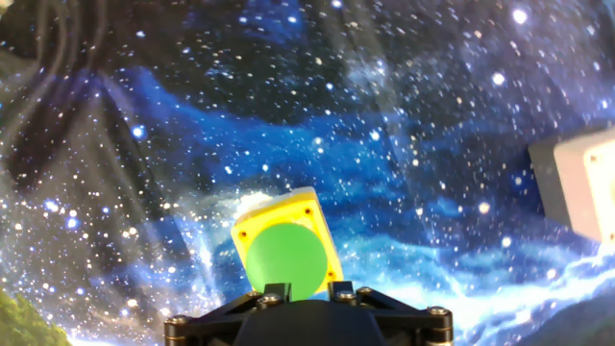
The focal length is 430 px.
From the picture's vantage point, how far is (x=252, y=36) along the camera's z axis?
0.372 meters

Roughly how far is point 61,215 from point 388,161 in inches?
11.81

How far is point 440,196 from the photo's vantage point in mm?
397

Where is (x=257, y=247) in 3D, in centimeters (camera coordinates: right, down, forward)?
(-4.0, 4.9, 31.5)

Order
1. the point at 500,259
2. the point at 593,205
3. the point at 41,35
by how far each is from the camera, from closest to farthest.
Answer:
the point at 593,205
the point at 41,35
the point at 500,259

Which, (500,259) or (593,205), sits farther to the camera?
(500,259)

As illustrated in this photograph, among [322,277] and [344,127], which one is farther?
[344,127]

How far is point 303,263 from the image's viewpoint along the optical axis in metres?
0.317

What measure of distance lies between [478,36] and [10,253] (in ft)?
1.515

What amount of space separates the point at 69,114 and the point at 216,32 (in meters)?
0.147

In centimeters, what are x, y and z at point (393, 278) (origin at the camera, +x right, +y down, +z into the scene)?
(7.7, 9.3, 40.9)

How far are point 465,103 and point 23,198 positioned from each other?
403 millimetres

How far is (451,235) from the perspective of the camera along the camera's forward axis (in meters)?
0.403

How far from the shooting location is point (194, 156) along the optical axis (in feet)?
1.272

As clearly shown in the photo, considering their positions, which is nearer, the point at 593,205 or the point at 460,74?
the point at 593,205

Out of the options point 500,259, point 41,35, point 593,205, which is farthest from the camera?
point 500,259

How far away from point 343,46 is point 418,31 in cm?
6.5

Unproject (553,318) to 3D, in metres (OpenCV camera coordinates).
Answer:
(0.233, 0.134, 0.418)

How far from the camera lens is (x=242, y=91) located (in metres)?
0.380

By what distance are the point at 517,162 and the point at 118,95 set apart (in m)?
0.358

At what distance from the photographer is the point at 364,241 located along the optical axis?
40.3cm

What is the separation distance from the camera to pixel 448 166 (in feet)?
1.289

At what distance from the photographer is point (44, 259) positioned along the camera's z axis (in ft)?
1.310
